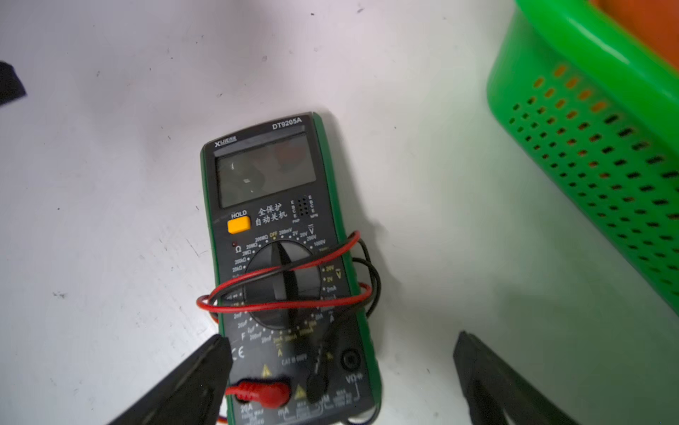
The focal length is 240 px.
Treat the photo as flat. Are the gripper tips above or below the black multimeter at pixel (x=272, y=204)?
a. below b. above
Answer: a.
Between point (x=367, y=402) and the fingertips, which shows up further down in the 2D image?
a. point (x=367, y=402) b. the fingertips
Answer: a.
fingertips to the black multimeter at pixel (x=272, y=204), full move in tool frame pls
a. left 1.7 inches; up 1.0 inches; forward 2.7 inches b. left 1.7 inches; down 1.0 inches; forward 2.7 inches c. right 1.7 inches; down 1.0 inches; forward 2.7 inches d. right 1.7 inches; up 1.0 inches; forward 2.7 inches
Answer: a.
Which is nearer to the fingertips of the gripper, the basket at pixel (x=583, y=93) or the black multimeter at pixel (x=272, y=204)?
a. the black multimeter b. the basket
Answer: a.
